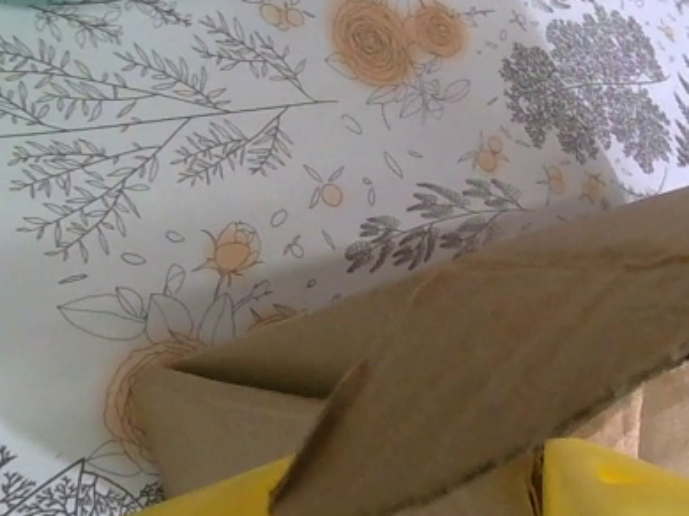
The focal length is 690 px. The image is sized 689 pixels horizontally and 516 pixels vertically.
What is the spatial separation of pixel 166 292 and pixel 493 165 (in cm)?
16.7

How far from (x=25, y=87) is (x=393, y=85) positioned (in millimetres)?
145

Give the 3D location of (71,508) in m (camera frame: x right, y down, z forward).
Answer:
(-0.078, 0.072, 0.214)

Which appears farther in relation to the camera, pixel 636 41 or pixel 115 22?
pixel 636 41

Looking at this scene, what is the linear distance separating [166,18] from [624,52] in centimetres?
28.3

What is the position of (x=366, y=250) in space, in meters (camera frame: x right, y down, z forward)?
(0.010, -0.003, 0.281)

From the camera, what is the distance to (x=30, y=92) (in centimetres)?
23.0

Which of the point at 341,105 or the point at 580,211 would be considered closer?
the point at 341,105

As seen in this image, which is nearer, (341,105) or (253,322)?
(253,322)

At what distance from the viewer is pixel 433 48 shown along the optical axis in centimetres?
32.3

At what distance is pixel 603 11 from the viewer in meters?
0.401

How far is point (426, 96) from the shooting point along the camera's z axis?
1.030ft

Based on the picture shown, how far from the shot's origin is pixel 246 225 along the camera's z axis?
258mm

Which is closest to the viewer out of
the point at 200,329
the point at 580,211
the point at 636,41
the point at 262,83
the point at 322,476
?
the point at 322,476

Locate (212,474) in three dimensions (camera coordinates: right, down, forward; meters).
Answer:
(-0.032, 0.054, 0.181)

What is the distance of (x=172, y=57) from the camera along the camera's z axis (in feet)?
0.839

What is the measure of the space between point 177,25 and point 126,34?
1.9 cm

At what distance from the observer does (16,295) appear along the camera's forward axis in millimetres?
218

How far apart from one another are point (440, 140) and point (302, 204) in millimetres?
81

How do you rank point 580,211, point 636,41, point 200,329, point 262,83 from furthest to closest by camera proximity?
1. point 636,41
2. point 580,211
3. point 262,83
4. point 200,329

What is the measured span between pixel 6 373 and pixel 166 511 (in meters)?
0.156

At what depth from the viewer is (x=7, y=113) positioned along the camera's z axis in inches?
8.88

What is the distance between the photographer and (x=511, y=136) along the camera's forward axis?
0.337 metres
